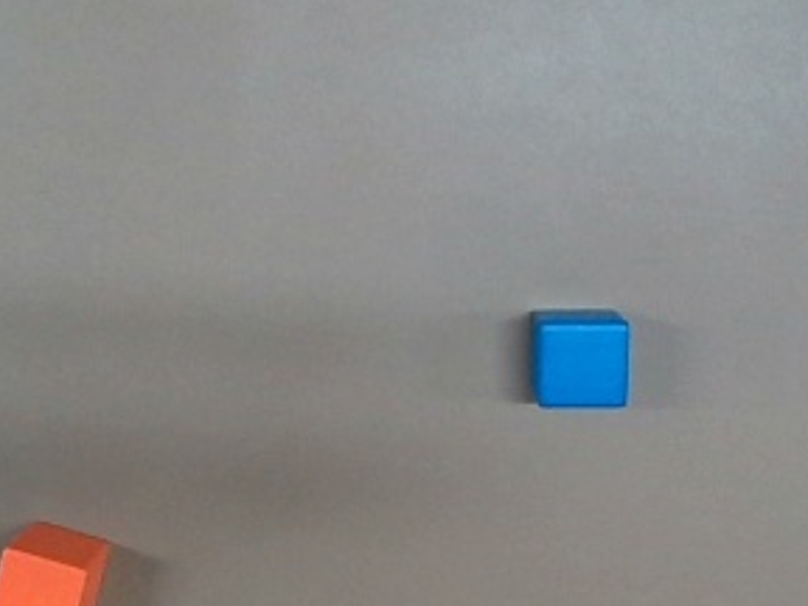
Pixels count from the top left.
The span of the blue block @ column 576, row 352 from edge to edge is 5.1 cm.
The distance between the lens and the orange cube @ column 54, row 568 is 62.1 cm.
